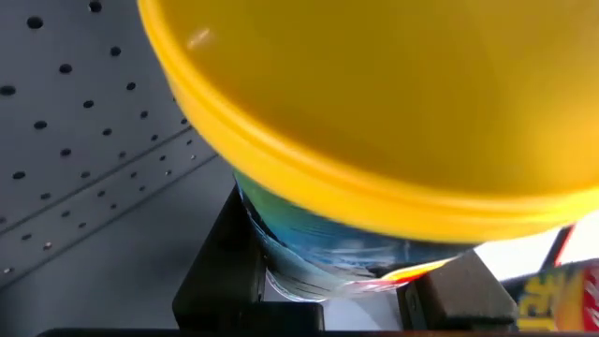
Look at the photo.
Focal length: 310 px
What's the camera's distance to the spot at [84, 320]? Tell me briefly.
Answer: 195 millimeters, roughly.
